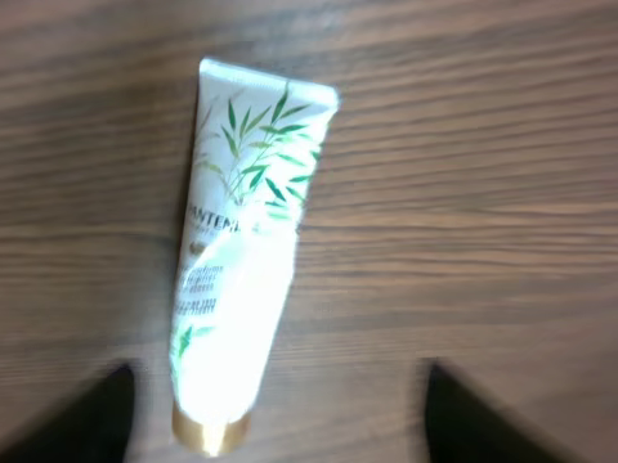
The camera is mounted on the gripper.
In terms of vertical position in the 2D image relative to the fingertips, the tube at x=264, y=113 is further up.
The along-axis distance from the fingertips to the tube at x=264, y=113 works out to 117 millimetres.
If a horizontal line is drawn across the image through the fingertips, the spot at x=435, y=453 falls below it.
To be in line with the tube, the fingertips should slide 3 millimetres left.
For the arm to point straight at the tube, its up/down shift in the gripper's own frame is 38 millimetres up.
